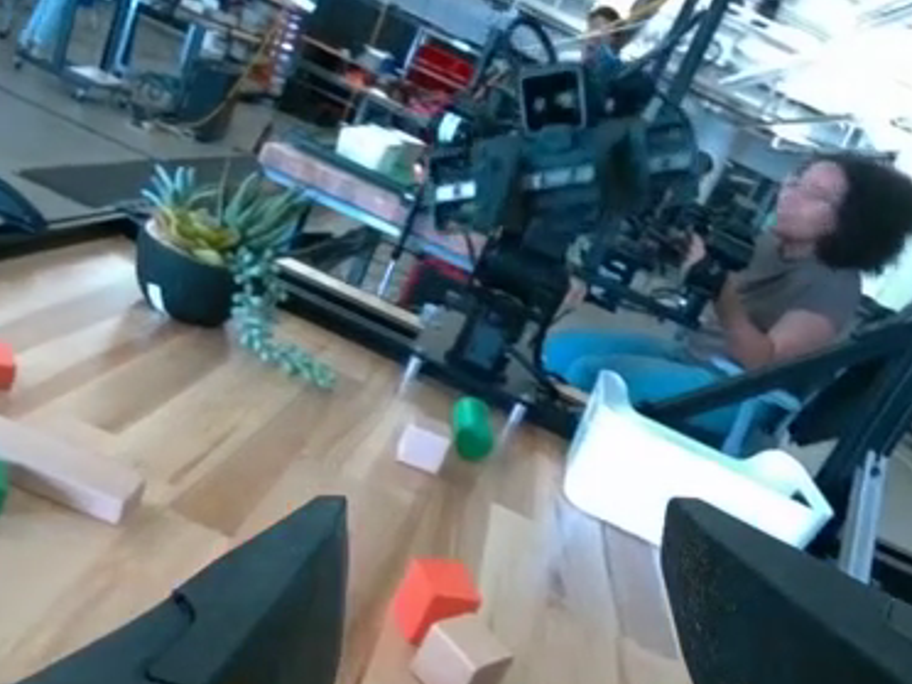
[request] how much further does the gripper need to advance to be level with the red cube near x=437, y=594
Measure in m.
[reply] 0.235 meters
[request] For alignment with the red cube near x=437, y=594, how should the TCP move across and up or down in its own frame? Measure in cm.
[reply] 1.7 centimeters to the left / 16.6 centimeters down
